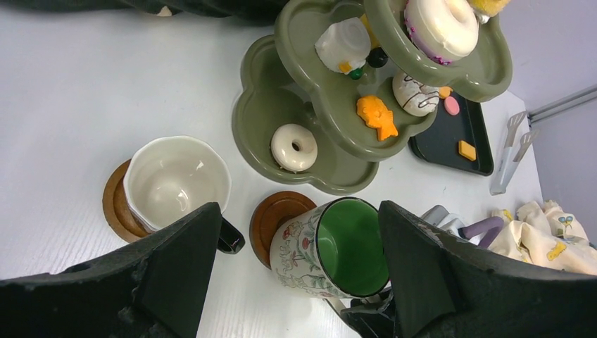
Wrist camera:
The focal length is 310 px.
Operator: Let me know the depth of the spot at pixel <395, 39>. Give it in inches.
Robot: around 9.0 in
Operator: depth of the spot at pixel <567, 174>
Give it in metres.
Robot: around 0.810 m
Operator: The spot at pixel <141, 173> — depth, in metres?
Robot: around 0.275 m
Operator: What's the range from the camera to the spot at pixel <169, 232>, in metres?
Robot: around 0.102 m
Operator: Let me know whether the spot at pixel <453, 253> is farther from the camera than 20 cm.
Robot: nope
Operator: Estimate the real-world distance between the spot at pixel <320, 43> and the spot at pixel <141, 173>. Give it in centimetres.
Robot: around 23.1 cm
